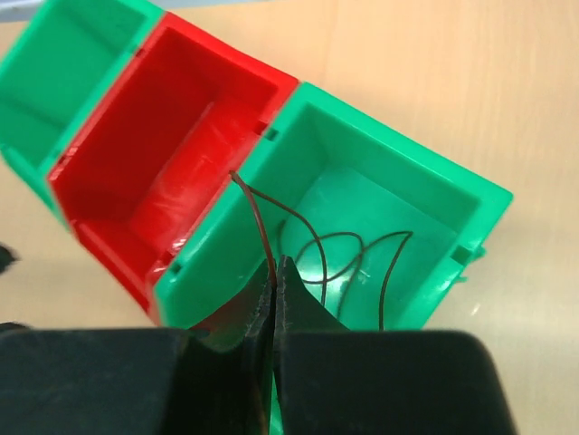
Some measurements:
Depth estimate for point (475,316), please. Answer in metres. Just the number.
Answer: 0.216
I'd like the distance from the camera to point (354,76). Answer in metres. Just the number.
Answer: 0.276
I'm wondering how far point (354,76) is from point (555,415). Answer in metres. Just the number.
Answer: 0.252
